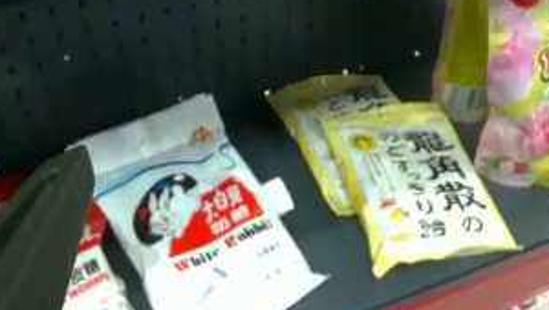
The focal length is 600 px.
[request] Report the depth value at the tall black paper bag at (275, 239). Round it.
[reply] Can't see any tall black paper bag.
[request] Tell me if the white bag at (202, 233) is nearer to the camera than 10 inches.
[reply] No.
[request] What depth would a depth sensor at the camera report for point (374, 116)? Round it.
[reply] About 24 inches.
